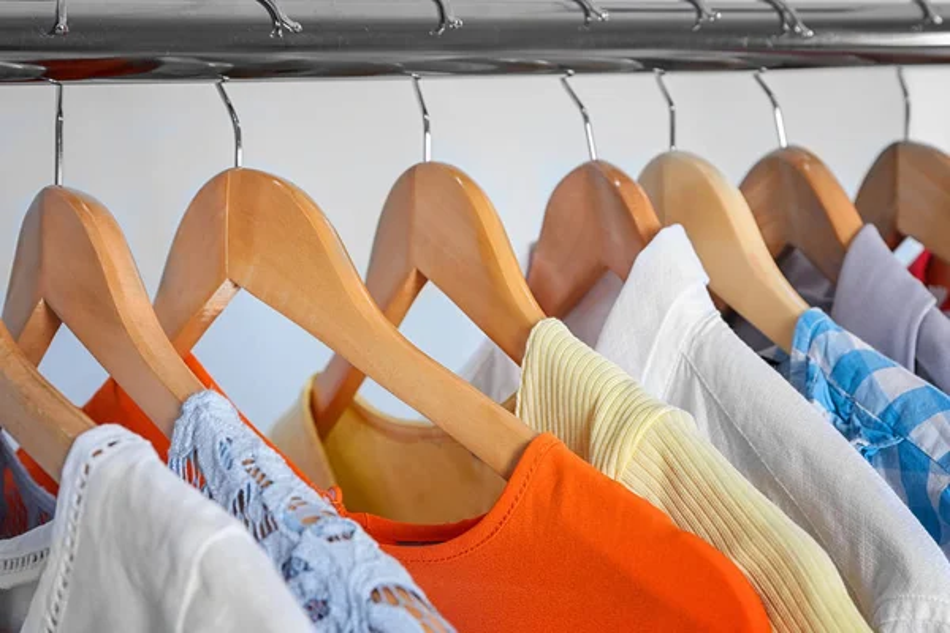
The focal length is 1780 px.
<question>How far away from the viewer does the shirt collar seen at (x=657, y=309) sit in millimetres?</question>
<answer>approximately 940 mm</answer>
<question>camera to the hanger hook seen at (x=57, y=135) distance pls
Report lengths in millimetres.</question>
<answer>approximately 917 mm</answer>
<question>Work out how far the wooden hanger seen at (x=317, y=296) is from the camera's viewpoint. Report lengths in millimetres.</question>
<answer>approximately 882 mm</answer>
